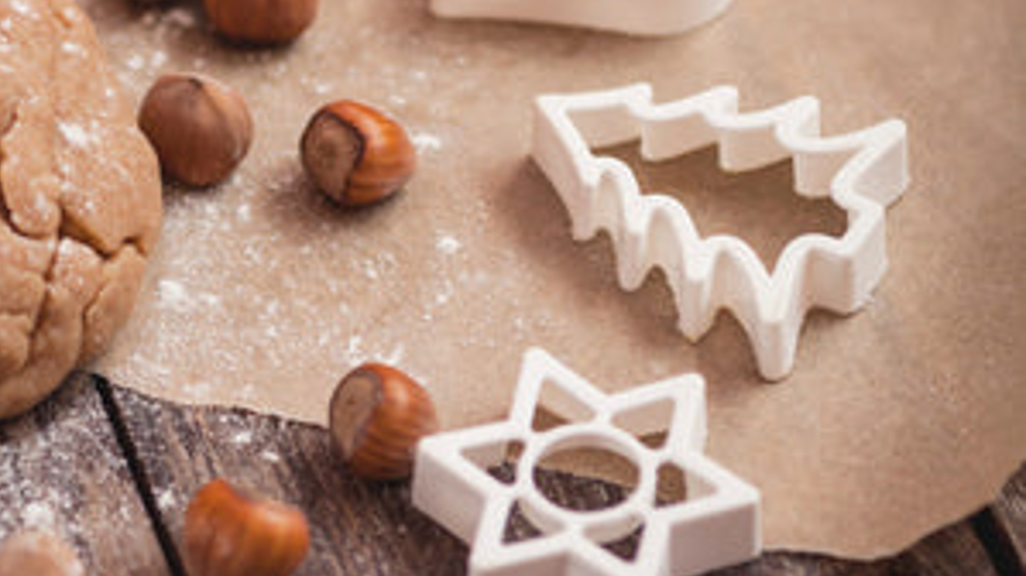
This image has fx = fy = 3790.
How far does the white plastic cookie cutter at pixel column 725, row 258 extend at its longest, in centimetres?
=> Estimated 6.9 centimetres.
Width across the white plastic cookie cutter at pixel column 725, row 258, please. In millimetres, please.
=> Around 44 millimetres across.
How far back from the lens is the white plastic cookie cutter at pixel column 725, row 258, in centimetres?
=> Close to 69.7 centimetres.
